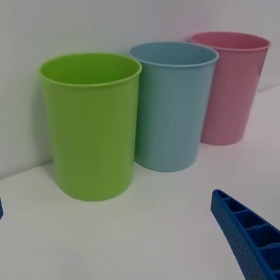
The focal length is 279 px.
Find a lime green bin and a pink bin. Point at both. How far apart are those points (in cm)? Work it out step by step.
Lime green bin: pixel (90, 128), depth ≈ 41.8 cm
Pink bin: pixel (230, 89), depth ≈ 57.0 cm
Difference across the image ≈ 28.8 cm
Depth difference = 57.0 - 41.8 = 15.2 cm
Distance = √(difference across the image² + depth difference²) = √(28.8² + 15.2²) = 32.6 cm
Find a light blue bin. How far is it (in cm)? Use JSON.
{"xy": [172, 107], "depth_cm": 49.1}
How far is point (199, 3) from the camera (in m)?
0.62
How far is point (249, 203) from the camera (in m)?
0.48
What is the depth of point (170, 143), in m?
0.53
